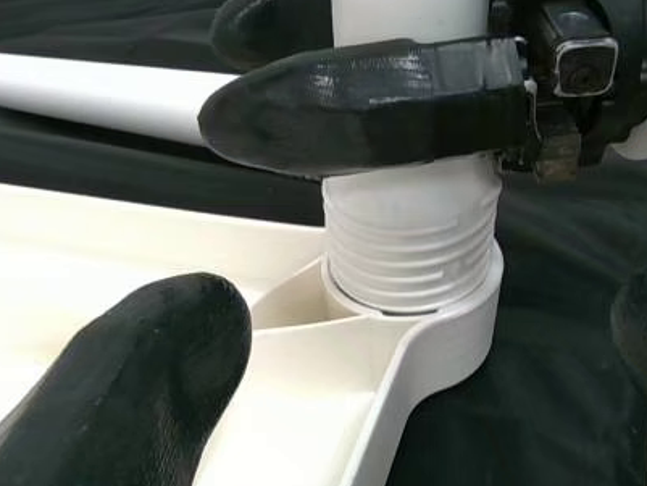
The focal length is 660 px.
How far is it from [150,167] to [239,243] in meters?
0.109

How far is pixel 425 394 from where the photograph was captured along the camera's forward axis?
205 mm

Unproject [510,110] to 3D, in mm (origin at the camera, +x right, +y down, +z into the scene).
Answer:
(40, -28, 135)

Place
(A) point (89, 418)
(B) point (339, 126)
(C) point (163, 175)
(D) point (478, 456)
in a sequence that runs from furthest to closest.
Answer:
(C) point (163, 175) > (D) point (478, 456) > (B) point (339, 126) > (A) point (89, 418)

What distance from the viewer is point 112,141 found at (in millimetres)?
358

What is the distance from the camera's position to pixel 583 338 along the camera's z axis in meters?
0.219

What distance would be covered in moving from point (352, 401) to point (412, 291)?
0.041 meters

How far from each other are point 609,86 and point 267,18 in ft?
0.332

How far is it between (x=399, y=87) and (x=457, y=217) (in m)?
0.054

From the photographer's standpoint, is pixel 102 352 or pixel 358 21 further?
pixel 358 21

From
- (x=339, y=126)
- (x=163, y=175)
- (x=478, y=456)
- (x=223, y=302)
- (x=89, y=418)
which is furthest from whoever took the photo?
(x=163, y=175)

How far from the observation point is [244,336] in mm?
101

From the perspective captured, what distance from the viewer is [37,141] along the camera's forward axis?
36.0 centimetres

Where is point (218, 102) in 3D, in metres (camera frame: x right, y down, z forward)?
(-0.023, -0.031, 0.147)

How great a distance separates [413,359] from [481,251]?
0.038 meters

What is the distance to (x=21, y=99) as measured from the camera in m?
0.373

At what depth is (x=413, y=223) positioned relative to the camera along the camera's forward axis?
0.175 metres

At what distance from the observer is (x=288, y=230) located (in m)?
0.238

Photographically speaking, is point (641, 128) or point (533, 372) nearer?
point (641, 128)

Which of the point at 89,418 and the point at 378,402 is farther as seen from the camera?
the point at 378,402

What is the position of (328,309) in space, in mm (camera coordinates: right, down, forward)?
(2, 22, 216)

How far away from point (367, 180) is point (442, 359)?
65mm

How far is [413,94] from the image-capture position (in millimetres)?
131
